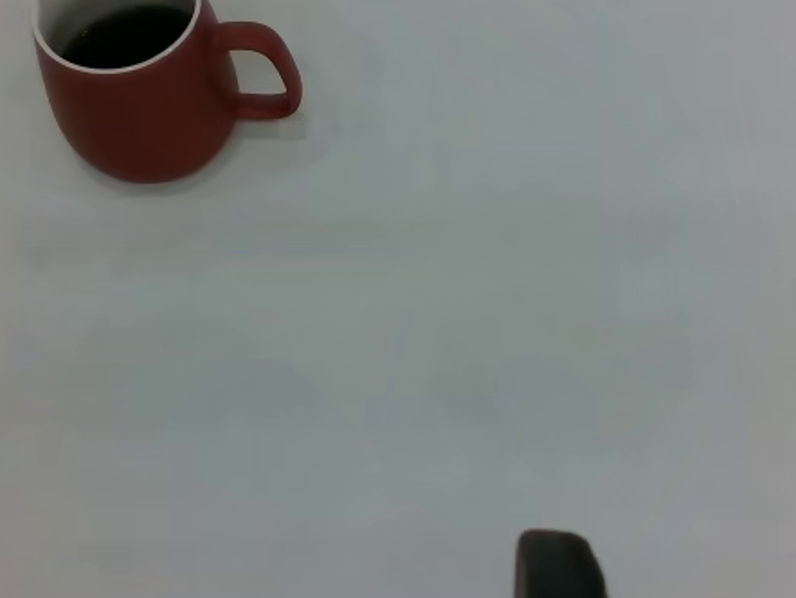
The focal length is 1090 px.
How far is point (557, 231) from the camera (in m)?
0.573
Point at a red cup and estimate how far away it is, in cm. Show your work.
Location: (146, 121)
Opposite edges: (54, 115), (215, 19)
Span in pixels = √((215 - 54)² + (115 - 19)²) = 187 px
True span ≈ 9.4 cm
Distance = focal length × true span / span in pixels = 1090 × 9.4 / 187 = 54.8 cm
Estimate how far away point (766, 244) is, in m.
0.570
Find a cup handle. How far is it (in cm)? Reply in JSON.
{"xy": [254, 36], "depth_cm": 56.7}
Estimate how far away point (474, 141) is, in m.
0.600
